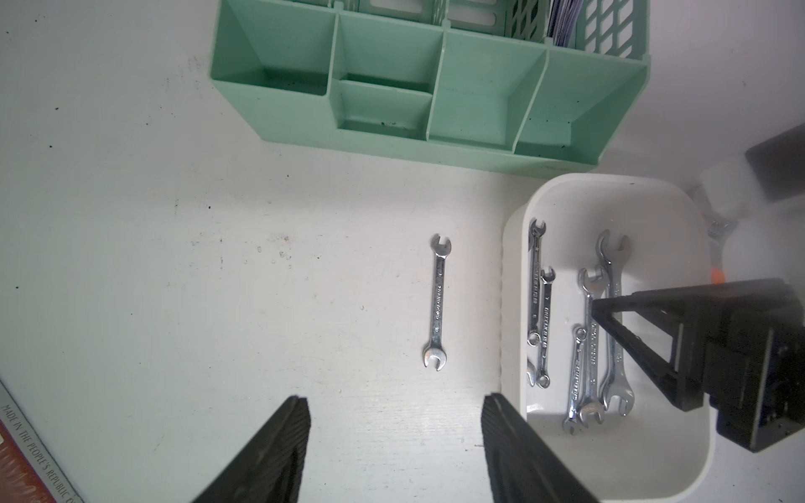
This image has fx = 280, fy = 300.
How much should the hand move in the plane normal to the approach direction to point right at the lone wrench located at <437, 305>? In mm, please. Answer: right 38mm / down 87mm
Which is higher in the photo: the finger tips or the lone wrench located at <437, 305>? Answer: the lone wrench located at <437, 305>
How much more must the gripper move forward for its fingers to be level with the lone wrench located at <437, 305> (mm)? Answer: approx. 165mm
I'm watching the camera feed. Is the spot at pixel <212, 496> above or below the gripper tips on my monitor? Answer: below
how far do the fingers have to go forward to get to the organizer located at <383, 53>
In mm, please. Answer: approx. 221mm
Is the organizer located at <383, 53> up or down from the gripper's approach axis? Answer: up
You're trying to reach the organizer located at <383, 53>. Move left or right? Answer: left
